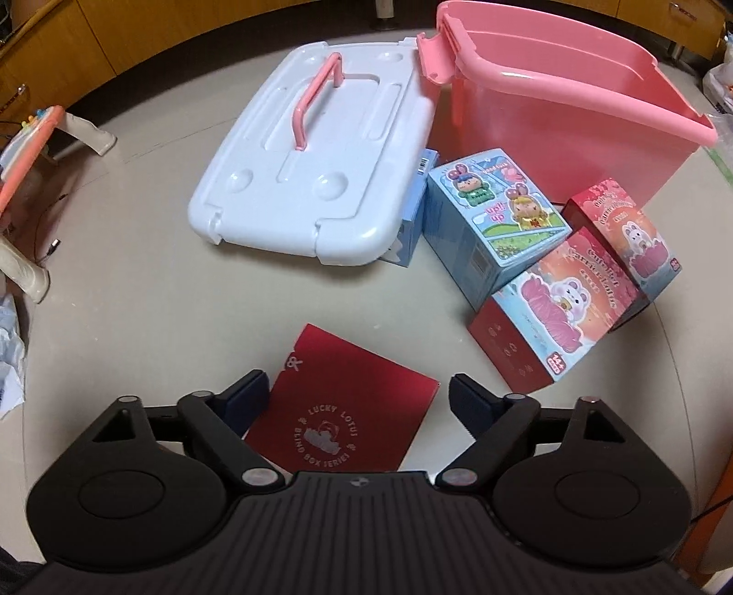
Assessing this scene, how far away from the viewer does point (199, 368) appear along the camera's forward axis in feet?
0.935

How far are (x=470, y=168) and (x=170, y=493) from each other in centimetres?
26.2

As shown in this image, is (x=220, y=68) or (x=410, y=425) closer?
(x=410, y=425)

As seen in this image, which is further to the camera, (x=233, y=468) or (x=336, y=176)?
(x=336, y=176)

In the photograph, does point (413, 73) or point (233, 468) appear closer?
point (233, 468)

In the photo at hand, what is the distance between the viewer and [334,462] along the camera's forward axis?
0.406ft

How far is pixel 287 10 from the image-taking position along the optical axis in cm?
64.5

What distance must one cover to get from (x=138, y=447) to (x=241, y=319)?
0.247 meters

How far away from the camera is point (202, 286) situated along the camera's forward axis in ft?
1.050

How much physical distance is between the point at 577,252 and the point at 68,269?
0.609m

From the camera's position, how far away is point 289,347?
11.23 inches

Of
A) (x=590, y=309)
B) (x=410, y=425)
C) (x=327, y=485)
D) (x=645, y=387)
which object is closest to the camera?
(x=327, y=485)

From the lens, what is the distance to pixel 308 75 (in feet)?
1.011

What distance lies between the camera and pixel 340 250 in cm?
22.8

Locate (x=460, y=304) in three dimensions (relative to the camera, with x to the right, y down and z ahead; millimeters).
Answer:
(88, 6, 285)

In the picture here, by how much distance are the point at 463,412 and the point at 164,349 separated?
0.290m

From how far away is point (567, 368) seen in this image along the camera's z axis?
0.595 feet

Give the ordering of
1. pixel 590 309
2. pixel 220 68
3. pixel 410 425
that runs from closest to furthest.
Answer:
pixel 410 425
pixel 590 309
pixel 220 68

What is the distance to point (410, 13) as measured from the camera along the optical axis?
1.849ft

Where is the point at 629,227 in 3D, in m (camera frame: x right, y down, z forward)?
(0.231, -0.061, 0.218)

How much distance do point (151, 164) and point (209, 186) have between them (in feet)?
0.841

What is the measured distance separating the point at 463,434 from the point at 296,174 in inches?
9.63

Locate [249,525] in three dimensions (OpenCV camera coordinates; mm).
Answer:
(-18, 38, 46)
